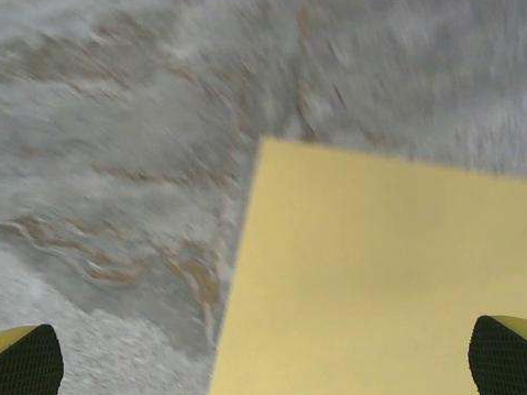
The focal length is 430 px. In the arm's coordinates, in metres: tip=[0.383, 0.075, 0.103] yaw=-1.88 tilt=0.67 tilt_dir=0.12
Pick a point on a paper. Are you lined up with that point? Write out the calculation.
Paper: pixel (372, 263)
Going straight down, the gripper lands at: (332, 295)
Gap right in the image ≈ 0.017 m
Gap up in the image ≈ 0.013 m
Image right, in the arm's axes = (cos(yaw), sin(yaw)) = (cos(-1.88), sin(-1.88)) = (-0.304, -0.953)
Image up, in the arm's axes = (-sin(yaw), cos(yaw)) = (0.953, -0.304)
Move = gap right × image right + gap up × image up = 0.017 × (-0.304, -0.953) + 0.013 × (0.953, -0.304) = (0.007, -0.020) m
Target = tip + move = (0.383, 0.075) + (0.007, -0.020) = (0.390, 0.055) m
Length of the move = √(0.007² + (-0.020)²) = 0.021 m
Lined up (within 0.02 m)? 0.021 ≥ 0.02, so no
